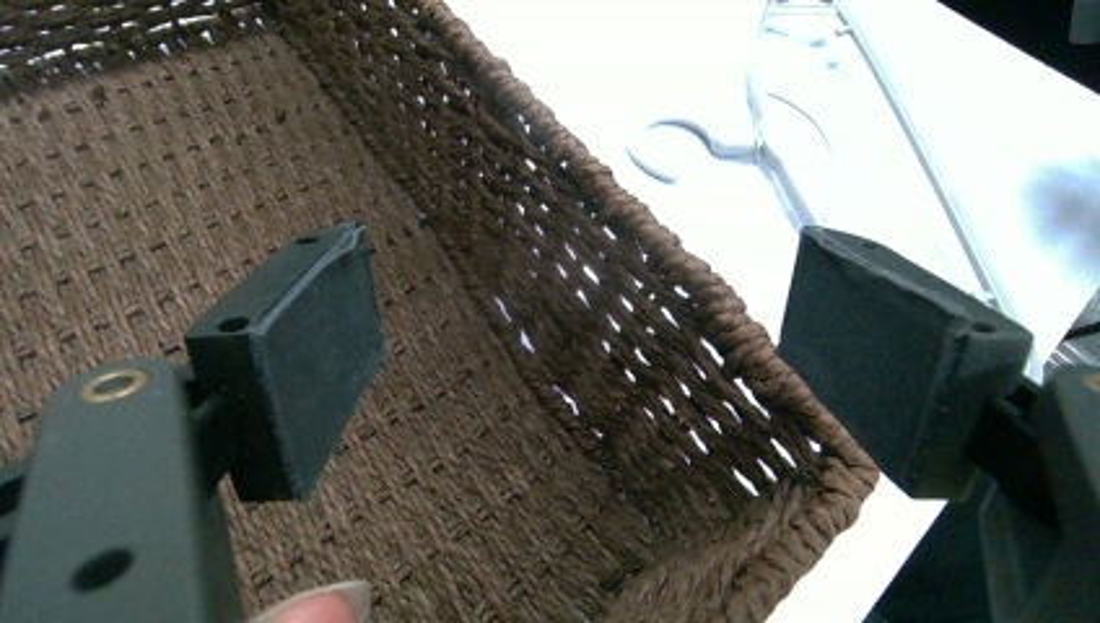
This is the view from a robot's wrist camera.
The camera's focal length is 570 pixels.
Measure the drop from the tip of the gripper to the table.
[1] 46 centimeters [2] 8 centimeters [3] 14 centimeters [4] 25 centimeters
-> [3] 14 centimeters
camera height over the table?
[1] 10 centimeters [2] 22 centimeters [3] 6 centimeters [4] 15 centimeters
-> [2] 22 centimeters
